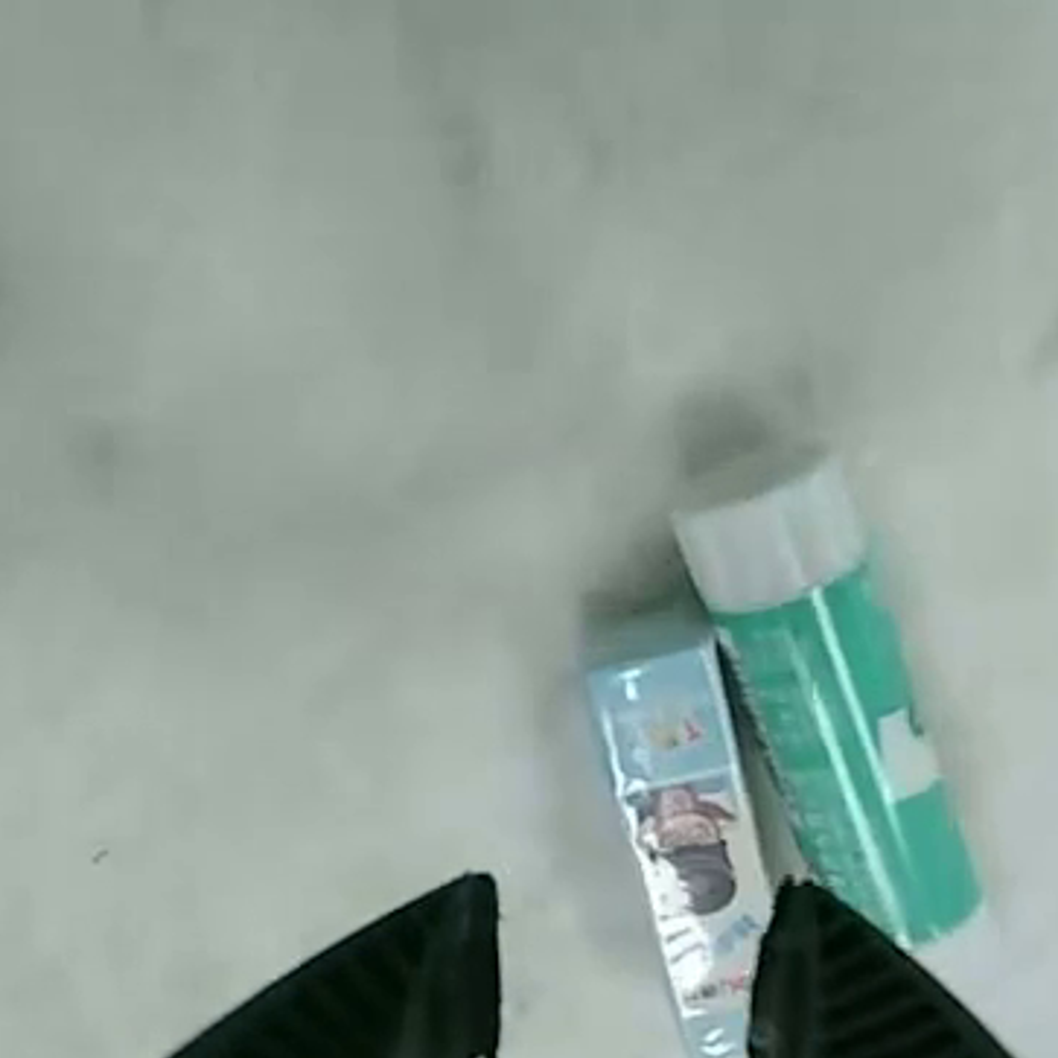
approx. length of the small pale-blue rectangular packet (mm) ... 59
grip width for the small pale-blue rectangular packet (mm) ... 16
the white cap depth from viewpoint (mm) ... 148
the small pale-blue rectangular packet camera depth (mm) ... 162
